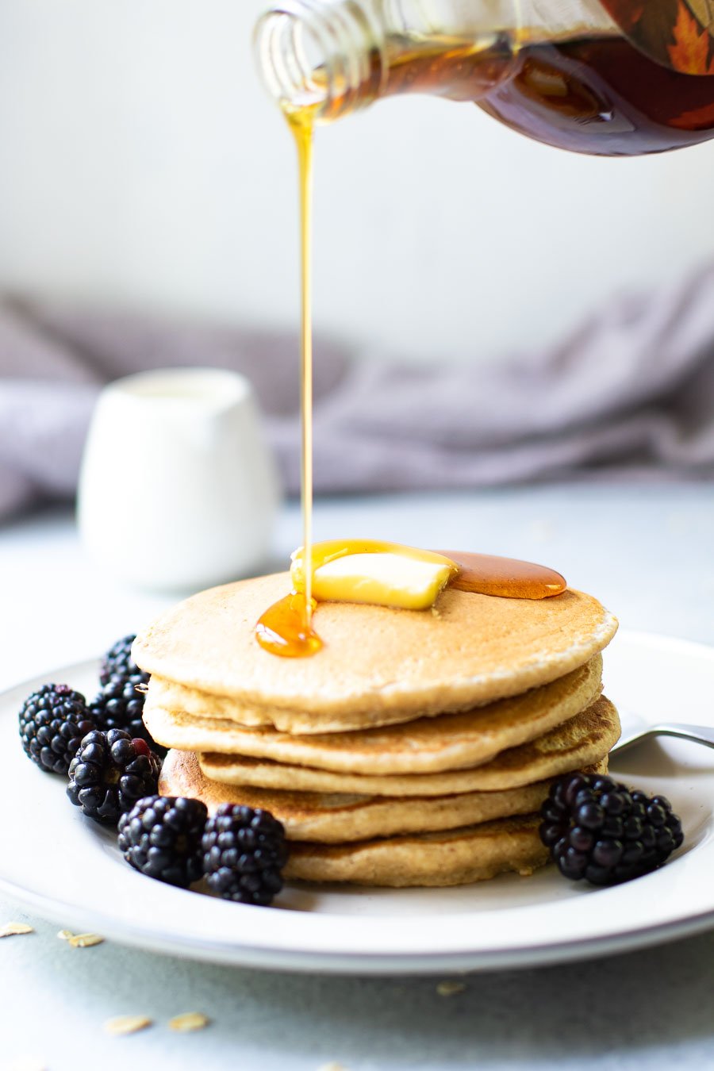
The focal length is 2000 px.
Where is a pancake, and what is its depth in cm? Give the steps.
Pixel: (364, 658)
Endpoints: (141, 667), (608, 642)
Size in the image = sqrt((608 - 141)^2 + (667 - 642)^2) = 468 px
Actual size: about 10.4 cm
Distance = focal length * actual size / size in the image = 2000 * 10.4 / 468 = 44.4 cm
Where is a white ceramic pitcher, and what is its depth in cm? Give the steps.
Pixel: (178, 480)
Endpoints: (178, 369), (178, 589)
Size in the image = 589 - 369 = 220 px
Actual size: about 7.8 cm
Distance = focal length * actual size / size in the image = 2000 * 7.8 / 220 = 70.9 cm
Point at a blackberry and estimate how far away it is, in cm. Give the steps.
Pixel: (606, 829)
Endpoints: (541, 816), (680, 843)
Size in the image = sqrt((680 - 541)^2 + (843 - 816)^2) = 142 px
Actual size: about 3.1 cm
Distance = focal length * actual size / size in the image = 2000 * 3.1 / 142 = 43.7 cm
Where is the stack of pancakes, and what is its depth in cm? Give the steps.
Pixel: (382, 724)
Endpoints: (147, 715), (618, 733)
Size in the image = sqrt((618 - 147)^2 + (733 - 715)^2) = 471 px
Actual size: about 10.4 cm
Distance = focal length * actual size / size in the image = 2000 * 10.4 / 471 = 44.2 cm
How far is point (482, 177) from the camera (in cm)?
87.9
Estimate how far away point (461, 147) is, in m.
0.87
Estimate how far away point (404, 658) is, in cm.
44.1
